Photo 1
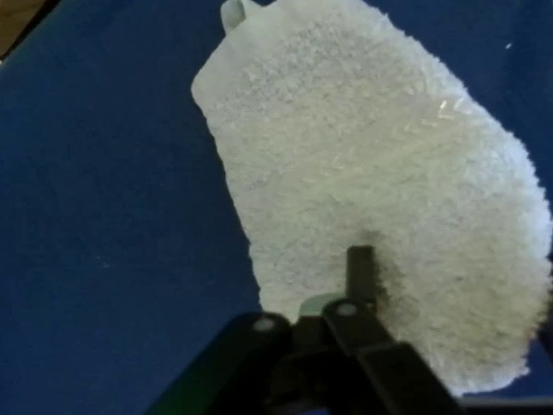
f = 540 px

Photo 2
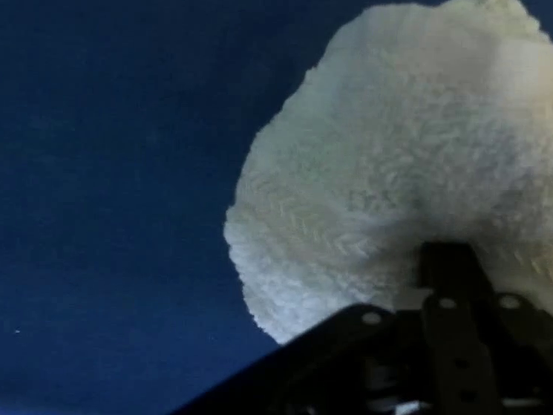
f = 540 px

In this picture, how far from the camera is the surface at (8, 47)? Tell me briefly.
Roughly 10.6 inches from the viewpoint.

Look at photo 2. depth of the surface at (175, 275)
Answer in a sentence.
It's 11.4 inches away.

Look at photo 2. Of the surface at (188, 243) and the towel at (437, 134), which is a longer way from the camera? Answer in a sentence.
The surface at (188, 243) is deeper.

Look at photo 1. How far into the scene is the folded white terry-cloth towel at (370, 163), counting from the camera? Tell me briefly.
Around 6.5 inches.

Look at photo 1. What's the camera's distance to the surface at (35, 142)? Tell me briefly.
Around 10.1 inches.

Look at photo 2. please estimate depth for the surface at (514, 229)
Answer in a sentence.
Its depth is about 5.7 inches.

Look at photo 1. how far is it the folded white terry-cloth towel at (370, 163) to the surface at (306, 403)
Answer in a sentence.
I'd say 3.0 inches.

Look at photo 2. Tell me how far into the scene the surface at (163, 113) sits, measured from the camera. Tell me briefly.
Close to 10.4 inches.

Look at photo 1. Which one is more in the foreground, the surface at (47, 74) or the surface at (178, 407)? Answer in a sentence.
The surface at (178, 407) is the nearer one.

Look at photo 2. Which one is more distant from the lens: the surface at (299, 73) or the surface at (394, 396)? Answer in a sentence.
The surface at (299, 73) is the more distant one.

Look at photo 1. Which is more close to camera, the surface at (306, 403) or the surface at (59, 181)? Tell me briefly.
The surface at (306, 403), I think.

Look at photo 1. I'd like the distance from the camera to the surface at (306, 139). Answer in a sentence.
It's about 7.0 inches away.

